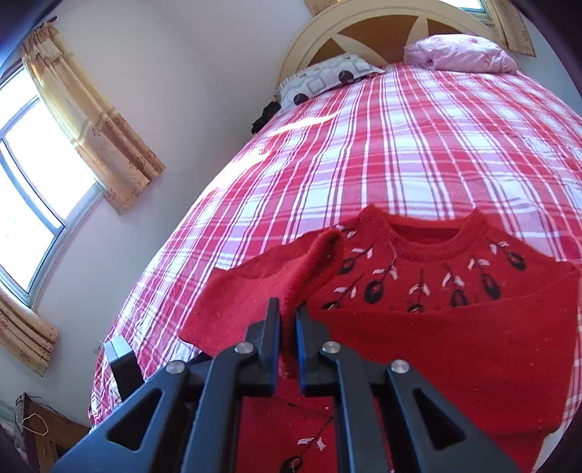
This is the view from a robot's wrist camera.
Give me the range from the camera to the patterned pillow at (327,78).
about 34.9 in
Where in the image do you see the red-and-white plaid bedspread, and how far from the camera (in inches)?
(363,152), 15.9 in
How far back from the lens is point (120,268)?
about 44.5 in
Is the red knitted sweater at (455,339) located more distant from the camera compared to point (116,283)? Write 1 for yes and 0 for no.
0
